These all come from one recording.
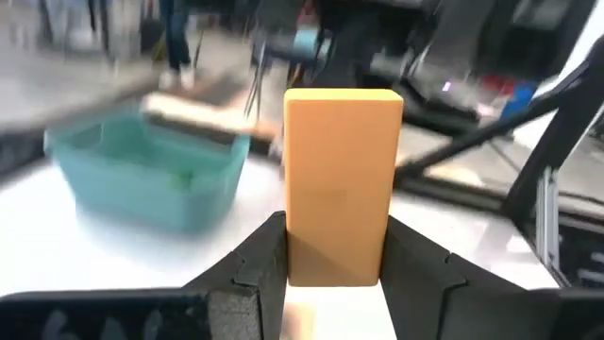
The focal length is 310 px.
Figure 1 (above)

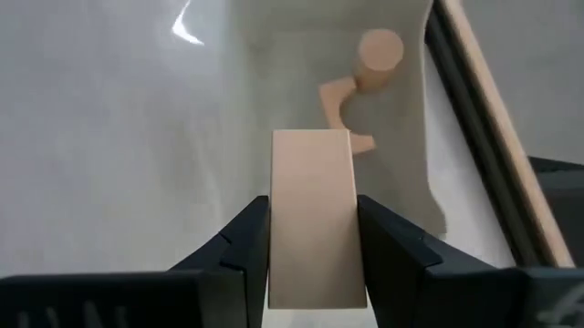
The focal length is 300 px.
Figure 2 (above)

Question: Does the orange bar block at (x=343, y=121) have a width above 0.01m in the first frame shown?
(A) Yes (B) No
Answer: (A) Yes

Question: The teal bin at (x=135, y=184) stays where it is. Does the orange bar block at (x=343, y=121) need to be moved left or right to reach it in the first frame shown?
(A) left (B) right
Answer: (A) left

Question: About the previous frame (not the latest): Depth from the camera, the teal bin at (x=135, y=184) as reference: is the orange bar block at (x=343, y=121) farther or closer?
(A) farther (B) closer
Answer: (B) closer

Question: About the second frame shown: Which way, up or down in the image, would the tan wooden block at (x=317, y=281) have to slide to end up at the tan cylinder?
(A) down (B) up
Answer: (B) up

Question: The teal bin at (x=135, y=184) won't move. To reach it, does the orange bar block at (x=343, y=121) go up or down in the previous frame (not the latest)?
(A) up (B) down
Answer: (B) down

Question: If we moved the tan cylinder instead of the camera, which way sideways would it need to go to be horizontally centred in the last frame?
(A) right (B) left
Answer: (B) left

